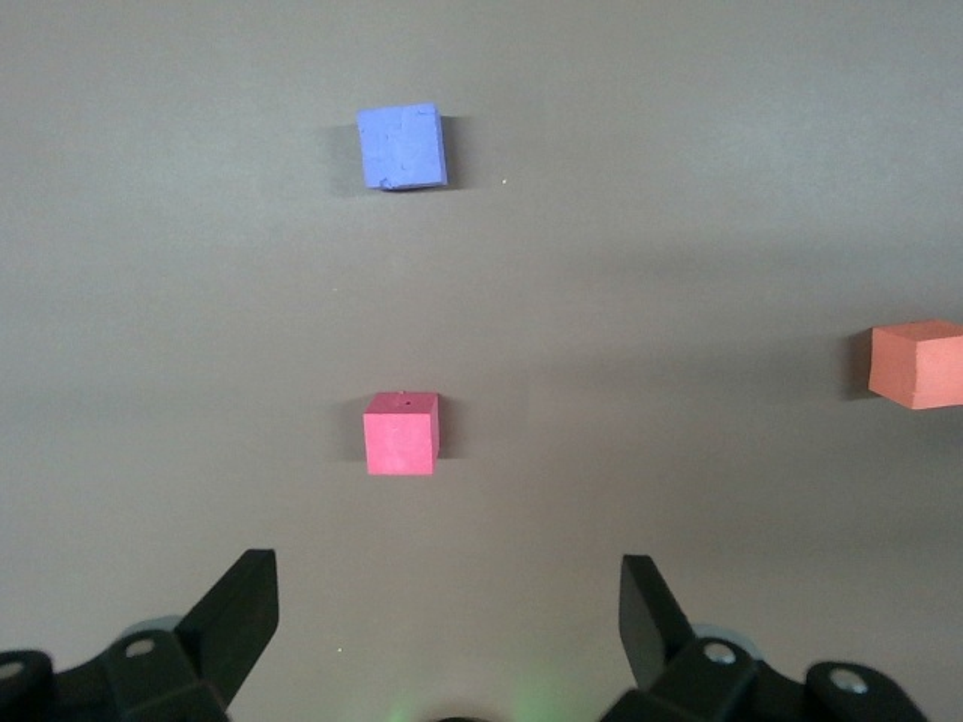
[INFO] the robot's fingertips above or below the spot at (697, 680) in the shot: above
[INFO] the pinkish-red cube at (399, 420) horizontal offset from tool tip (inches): 2.6 to the left
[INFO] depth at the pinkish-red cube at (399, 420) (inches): 20.2
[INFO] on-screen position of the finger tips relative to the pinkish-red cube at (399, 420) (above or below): below
